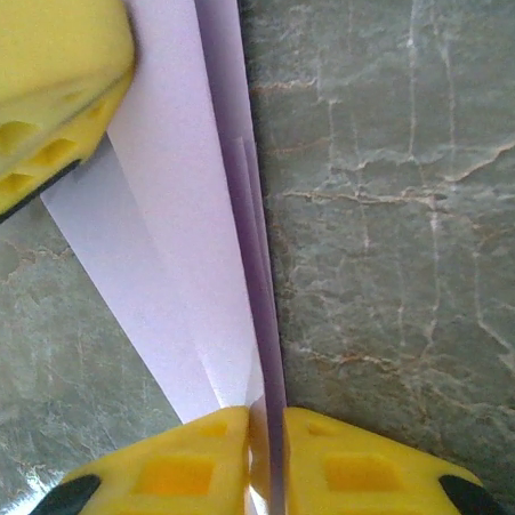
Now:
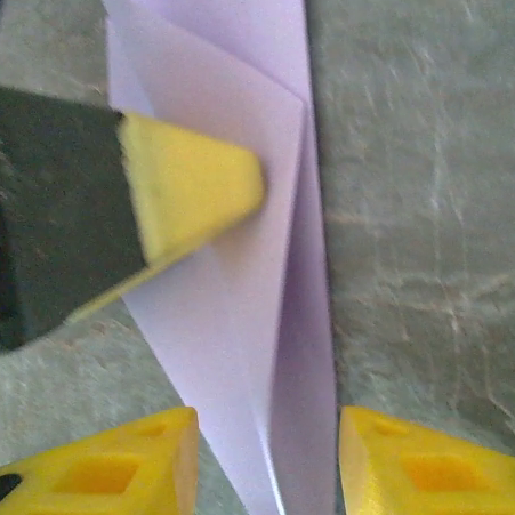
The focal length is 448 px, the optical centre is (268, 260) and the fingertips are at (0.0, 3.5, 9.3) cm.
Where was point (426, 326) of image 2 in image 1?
[395, 225]
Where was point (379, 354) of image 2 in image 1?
[333, 269]
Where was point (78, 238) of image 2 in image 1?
out of view
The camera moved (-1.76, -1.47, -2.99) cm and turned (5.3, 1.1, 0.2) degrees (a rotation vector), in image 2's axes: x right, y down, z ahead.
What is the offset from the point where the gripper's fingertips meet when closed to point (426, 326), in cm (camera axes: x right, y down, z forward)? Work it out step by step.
In image 1: (395, 225)
Lens distortion: small
With the camera's turn undone = (395, 225) rotated by (-5.3, -1.1, -0.2) degrees = (385, 266)
Shift in y = 266 − 326 = -60 px
Pixels from centre = 266 − 260 = 6 px
Depth = (focal length × move down − pixels from centre × move ahead) / shift = (448 × (-1.47) − 6 × (-2.99)) / (-60) = (-658.56 − (-17.94)) / (-60) = -640.62 / (-60) = 10.7 cm
Right of the camera = (x − centre x) × depth / focal length = (426 − 268) × 10.7 / 448 = 3.8 cm
Down from the camera = (y − centre y) × depth / focal length = (326 − 260) × 10.7 / 448 = 1.6 cm
Offset = (right, down, depth) − fingertips = (3.8, 1.6, 10.7) − (0.0, 3.5, 9.3) = (3.8, -1.9, 1.4) cm
Would the fingertips close on that exact spot? no
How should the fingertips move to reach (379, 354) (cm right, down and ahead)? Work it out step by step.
In image 1: (333, 269)
Lens distortion: small
With the camera's turn undone = (333, 269) rotated by (-5.3, -1.1, -0.2) degrees = (325, 310)
Shift in x = 325 − 379 = -54 px
Pixels from centre = 325 − 268 = 57 px
Depth = (focal length × move right − pixels from centre × move ahead) / shift = (448 × (-1.76) − 57 × (-2.99)) / (-54) = (-788.48 − (-170.43)) / (-54) = -618.05 / (-54) = 11.4 cm
Right of the camera = (x − centre x) × depth / focal length = (379 − 268) × 11.4 / 448 = 2.8 cm
Down from the camera = (y − centre y) × depth / focal length = (354 − 260) × 11.4 / 448 = 2.4 cm
Offset = (right, down, depth) − fingertips = (2.8, 2.4, 11.4) − (0.0, 3.5, 9.3) = (2.8, -1.1, 2.1) cm
Would the fingertips close on that exact spot? no
